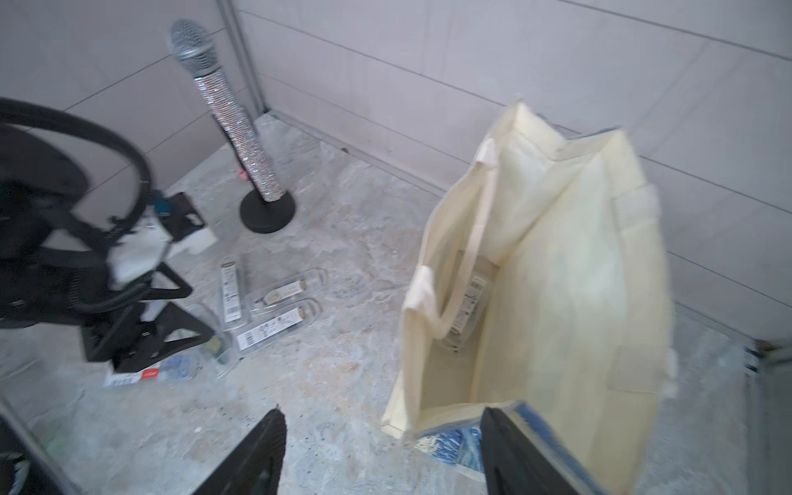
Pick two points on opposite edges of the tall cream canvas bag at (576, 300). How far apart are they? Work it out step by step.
Physical size ≈ 20.0 cm
Edges: (417, 259), (672, 325)
Size in the image = √((672 - 417)² + (325 - 259)²) = 263 px
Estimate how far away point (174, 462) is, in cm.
38.4
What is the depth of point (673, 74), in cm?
33.1
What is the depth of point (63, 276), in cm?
23.5
